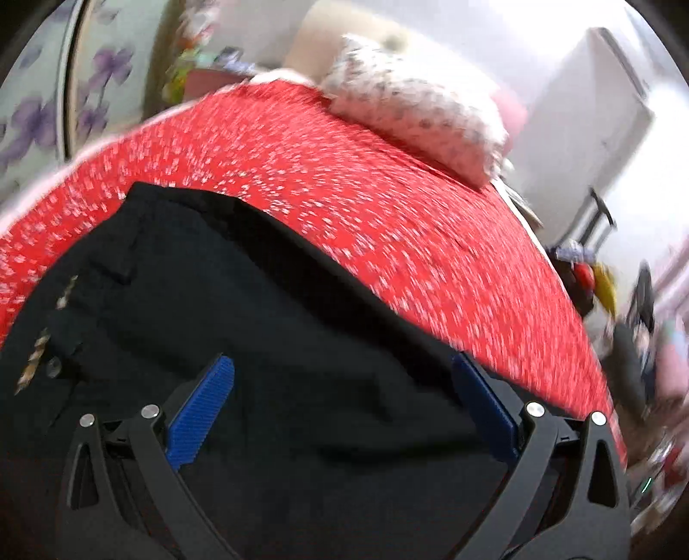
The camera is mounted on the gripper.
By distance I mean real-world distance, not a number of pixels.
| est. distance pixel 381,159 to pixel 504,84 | 1400 mm |
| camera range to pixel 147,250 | 198 mm |
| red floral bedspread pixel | 388,207 |
